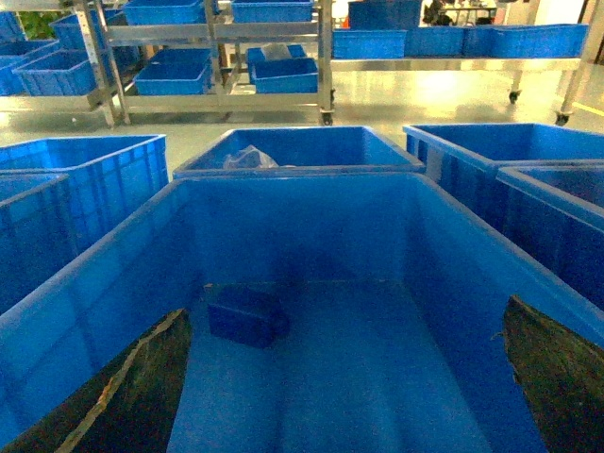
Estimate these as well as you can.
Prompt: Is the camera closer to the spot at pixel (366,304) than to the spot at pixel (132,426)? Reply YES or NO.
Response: NO.

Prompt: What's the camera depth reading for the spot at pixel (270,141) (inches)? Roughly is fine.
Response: Around 37 inches.

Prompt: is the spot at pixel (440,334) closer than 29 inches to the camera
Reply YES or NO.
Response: YES.

